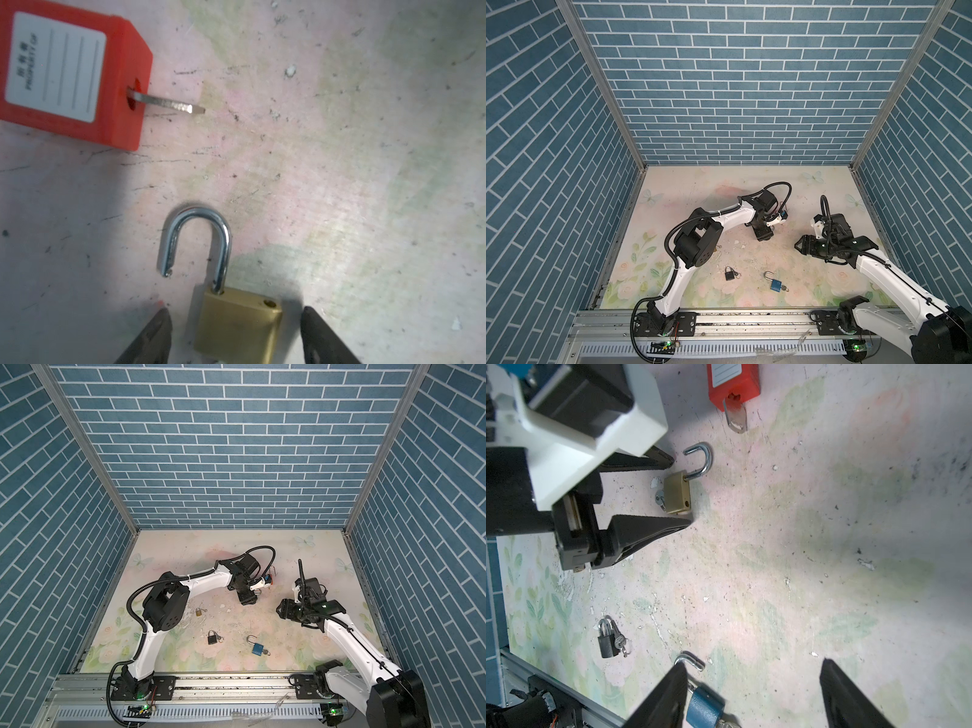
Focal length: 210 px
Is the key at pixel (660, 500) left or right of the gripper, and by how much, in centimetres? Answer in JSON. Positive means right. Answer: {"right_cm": -9.8}
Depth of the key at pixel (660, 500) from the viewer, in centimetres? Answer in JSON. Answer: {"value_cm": 22.7}
